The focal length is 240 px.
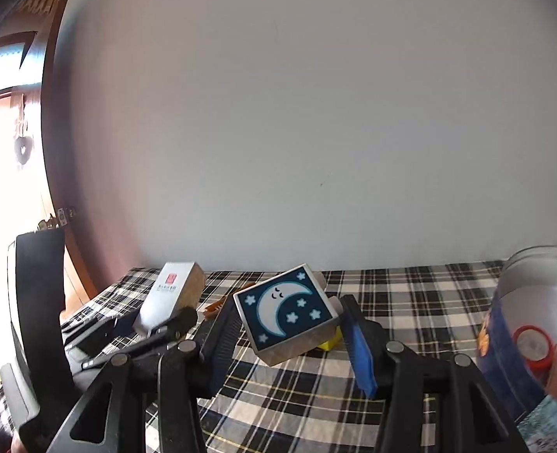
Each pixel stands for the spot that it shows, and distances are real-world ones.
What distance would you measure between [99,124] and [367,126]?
26.55 inches

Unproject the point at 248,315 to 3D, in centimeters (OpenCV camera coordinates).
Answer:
(-1.3, 3.8, 9.6)

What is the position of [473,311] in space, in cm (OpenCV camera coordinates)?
(22.6, 9.7, 19.6)

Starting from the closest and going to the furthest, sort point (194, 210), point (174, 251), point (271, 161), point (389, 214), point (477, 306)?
point (477, 306) < point (389, 214) < point (271, 161) < point (194, 210) < point (174, 251)

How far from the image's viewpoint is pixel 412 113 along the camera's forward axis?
27.0 centimetres

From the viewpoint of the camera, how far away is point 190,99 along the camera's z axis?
389 millimetres

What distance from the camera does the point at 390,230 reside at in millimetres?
332

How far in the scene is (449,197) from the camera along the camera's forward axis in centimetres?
28.3

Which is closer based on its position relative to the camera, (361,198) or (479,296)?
(479,296)

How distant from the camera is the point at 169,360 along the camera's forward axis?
0.210 ft

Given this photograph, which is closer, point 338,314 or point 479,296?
point 338,314

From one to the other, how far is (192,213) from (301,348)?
417mm

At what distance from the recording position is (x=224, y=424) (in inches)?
5.80

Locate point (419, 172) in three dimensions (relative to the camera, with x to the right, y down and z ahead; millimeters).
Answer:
(199, -79, 293)

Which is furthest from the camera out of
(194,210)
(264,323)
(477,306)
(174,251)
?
(174,251)

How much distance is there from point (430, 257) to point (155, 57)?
65.5 cm

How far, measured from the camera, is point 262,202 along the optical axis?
0.399 m

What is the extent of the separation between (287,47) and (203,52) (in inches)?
6.47

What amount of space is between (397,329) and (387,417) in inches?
8.24

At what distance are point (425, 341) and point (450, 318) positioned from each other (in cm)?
4.9

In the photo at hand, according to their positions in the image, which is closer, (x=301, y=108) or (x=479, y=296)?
(x=479, y=296)

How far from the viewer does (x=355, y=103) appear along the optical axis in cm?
29.7

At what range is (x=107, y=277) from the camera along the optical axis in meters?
0.727
